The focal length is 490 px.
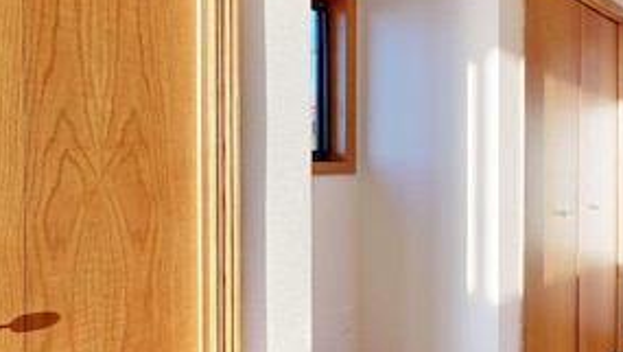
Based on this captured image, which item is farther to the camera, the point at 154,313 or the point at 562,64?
the point at 562,64

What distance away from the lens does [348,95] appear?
243 centimetres

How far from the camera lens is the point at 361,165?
8.17 feet

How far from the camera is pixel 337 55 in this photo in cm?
247

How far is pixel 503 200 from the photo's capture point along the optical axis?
1.85 metres

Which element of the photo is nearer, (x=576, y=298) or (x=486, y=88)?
(x=486, y=88)

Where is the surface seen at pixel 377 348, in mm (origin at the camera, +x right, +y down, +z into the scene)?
(357, 854, 2443)

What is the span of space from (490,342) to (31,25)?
1785 millimetres

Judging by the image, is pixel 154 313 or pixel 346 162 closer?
pixel 154 313

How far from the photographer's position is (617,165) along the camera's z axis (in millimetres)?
2703

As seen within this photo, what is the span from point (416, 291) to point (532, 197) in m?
0.67

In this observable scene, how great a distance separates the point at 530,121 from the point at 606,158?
3.17ft

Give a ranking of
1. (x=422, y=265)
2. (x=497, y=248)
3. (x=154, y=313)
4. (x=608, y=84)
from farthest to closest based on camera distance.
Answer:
(x=608, y=84)
(x=422, y=265)
(x=497, y=248)
(x=154, y=313)

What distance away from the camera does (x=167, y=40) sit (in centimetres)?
98

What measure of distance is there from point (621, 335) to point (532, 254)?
128 cm

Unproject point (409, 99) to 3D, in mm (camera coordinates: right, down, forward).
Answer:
(476, -353, 2194)

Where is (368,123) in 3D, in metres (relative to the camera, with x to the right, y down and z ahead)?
(0.32, -0.27, 2.45)

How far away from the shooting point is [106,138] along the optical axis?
928mm

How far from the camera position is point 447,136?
6.67 ft

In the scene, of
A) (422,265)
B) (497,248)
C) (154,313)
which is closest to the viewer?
(154,313)

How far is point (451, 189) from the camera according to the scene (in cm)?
203

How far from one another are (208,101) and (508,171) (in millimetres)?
1316

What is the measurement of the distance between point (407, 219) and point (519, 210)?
52 cm
